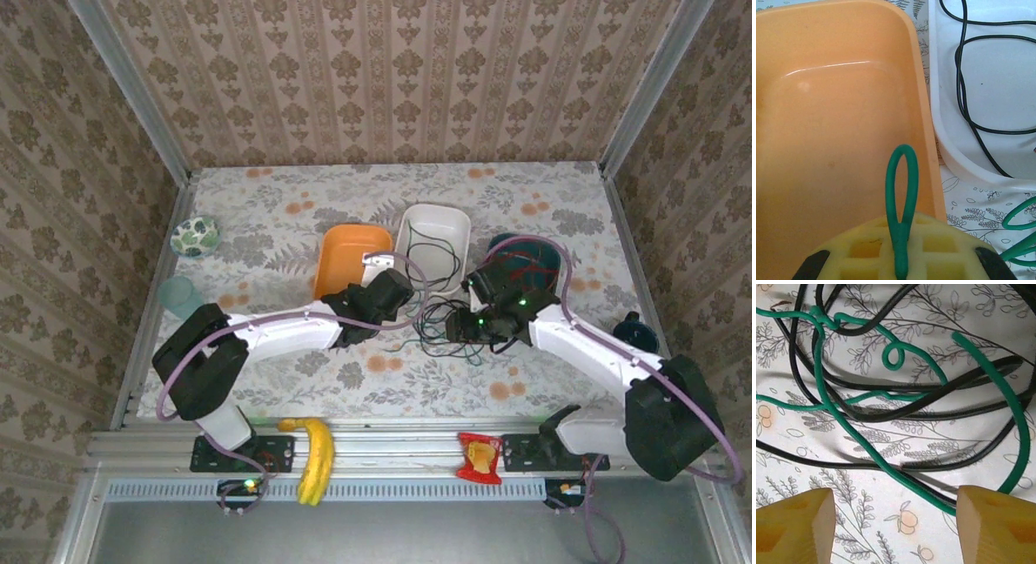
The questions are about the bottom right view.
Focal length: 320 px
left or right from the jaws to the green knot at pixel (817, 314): left
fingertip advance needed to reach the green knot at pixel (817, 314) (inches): 3.6
